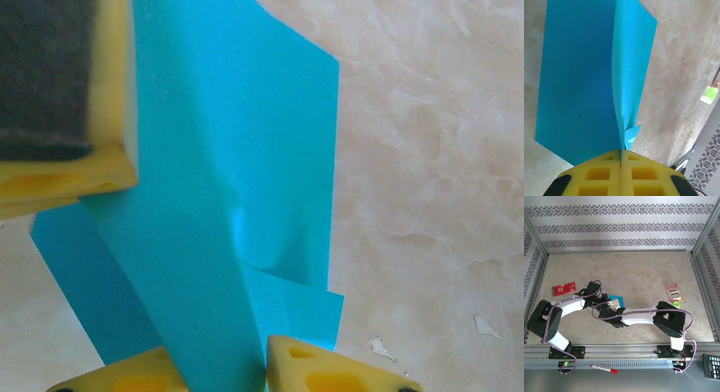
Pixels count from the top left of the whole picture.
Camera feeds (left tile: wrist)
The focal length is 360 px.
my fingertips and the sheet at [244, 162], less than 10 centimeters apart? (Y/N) Y
